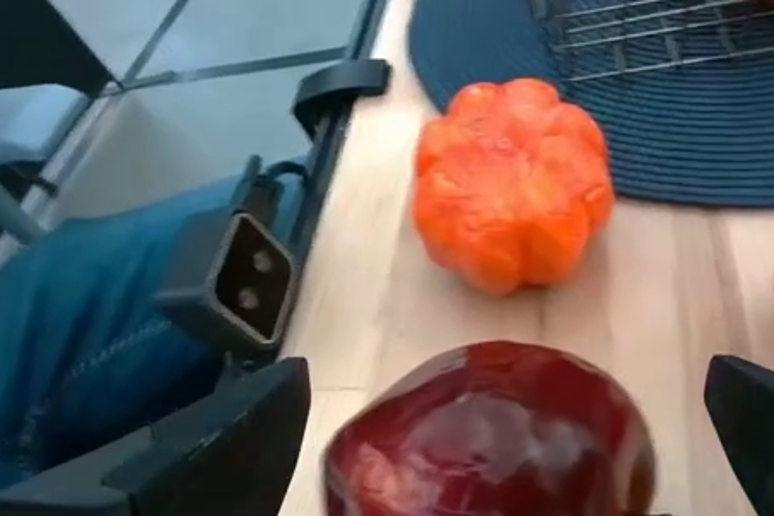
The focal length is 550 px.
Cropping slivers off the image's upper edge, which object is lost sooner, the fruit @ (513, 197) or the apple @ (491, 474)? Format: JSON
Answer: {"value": "the fruit"}
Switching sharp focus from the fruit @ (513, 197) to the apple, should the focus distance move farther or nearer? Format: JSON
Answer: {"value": "nearer"}
